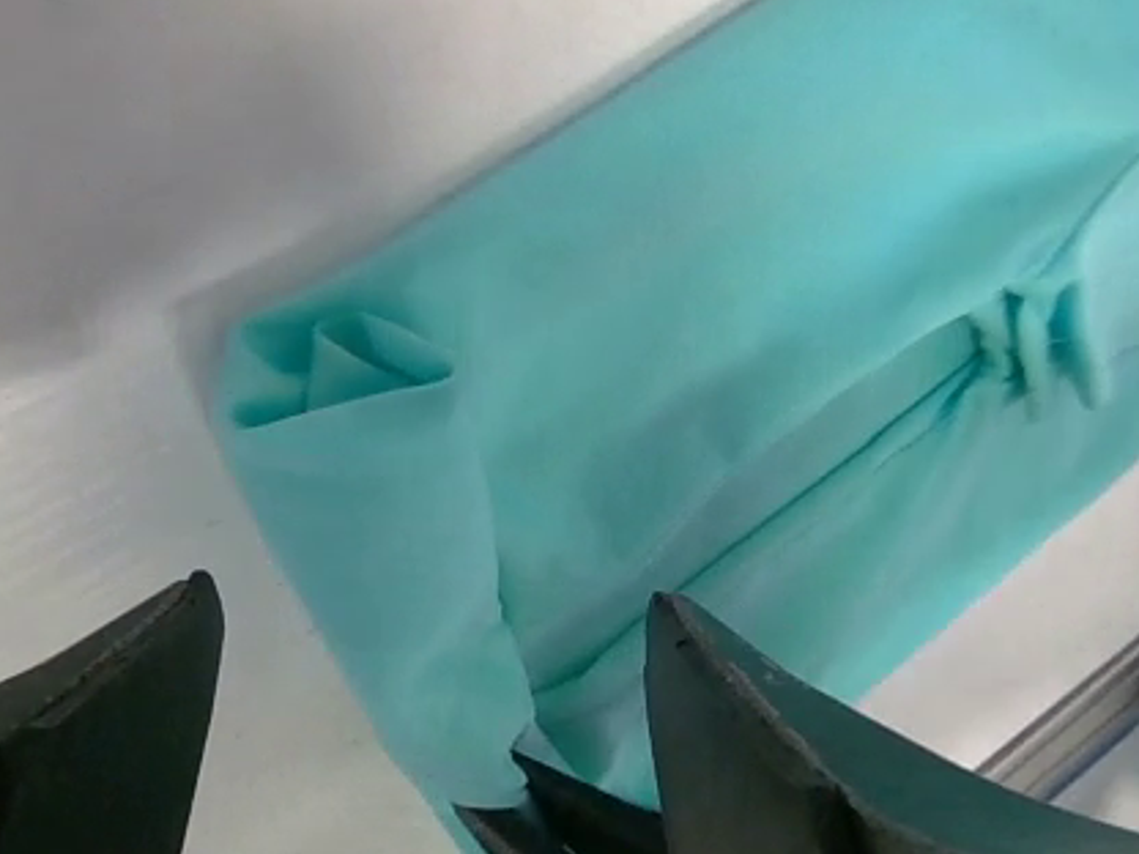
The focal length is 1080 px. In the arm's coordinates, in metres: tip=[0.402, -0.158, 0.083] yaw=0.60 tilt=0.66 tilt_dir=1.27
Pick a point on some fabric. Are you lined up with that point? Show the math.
Fabric: at (814, 324)
Going straight down, the gripper lands at: (285, 459)
Offset right in the image ~ 0.143 m
Offset up in the image ~ -0.003 m
Image right, in the arm's axes = (cos(yaw), sin(yaw)) = (cos(0.60), sin(0.60)) = (0.825, 0.565)
Image up, in the arm's axes = (-sin(yaw), cos(yaw)) = (-0.565, 0.825)
Move = offset right * image right + offset up * image up = 0.143 * (0.825, 0.565) + (-0.003) * (-0.565, 0.825) = (0.120, 0.078) m
New position = tip + move = (0.402, -0.158) + (0.120, 0.078) = (0.522, -0.080) m
Distance to move = sqrt(0.120**2 + 0.078**2) = 0.143 m
Lined up (within 0.02 m)? 0.143 >= 0.02, so no
